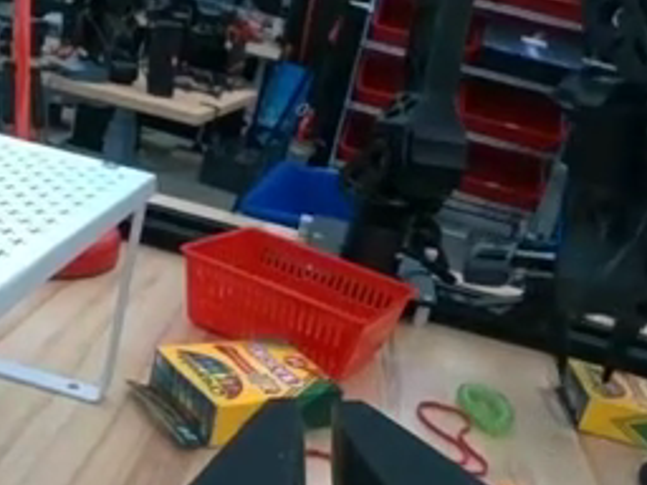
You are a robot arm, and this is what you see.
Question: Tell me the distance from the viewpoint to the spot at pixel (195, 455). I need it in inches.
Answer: I'd say 17.3 in.

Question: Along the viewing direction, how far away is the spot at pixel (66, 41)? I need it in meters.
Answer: About 2.208 m.

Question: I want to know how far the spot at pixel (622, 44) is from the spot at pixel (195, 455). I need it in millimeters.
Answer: The distance is about 363 mm.

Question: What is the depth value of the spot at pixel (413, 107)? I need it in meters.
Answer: The camera is 0.707 m from the spot at pixel (413, 107).

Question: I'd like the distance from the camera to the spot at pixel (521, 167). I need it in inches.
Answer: It's roughly 140.1 in from the lens.

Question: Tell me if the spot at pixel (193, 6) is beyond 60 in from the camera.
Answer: Yes

